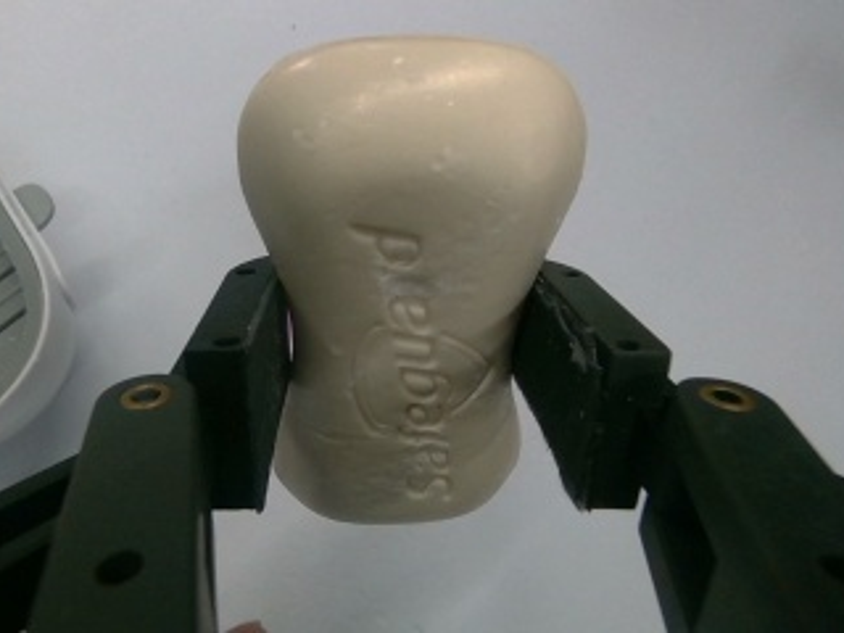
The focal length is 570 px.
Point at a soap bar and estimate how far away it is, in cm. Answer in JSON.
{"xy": [410, 135], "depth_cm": 7.9}
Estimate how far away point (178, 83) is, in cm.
28.6
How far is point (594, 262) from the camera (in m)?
0.261
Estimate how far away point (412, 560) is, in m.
0.201
